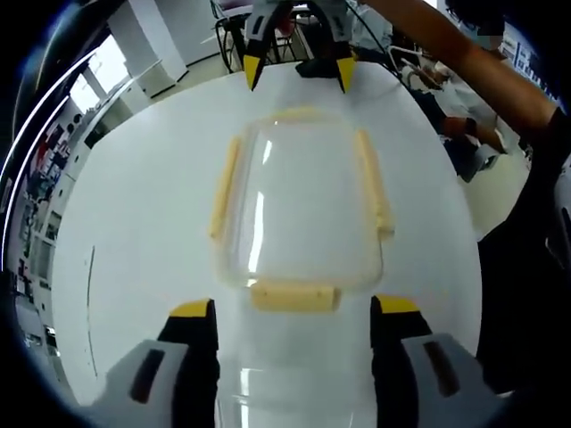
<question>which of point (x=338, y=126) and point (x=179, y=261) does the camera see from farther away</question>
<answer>point (x=338, y=126)</answer>
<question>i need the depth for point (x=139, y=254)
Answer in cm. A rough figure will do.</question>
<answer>18 cm</answer>
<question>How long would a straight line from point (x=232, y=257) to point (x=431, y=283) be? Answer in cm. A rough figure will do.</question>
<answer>18 cm</answer>
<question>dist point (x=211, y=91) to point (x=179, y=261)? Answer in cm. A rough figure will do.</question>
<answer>36 cm</answer>
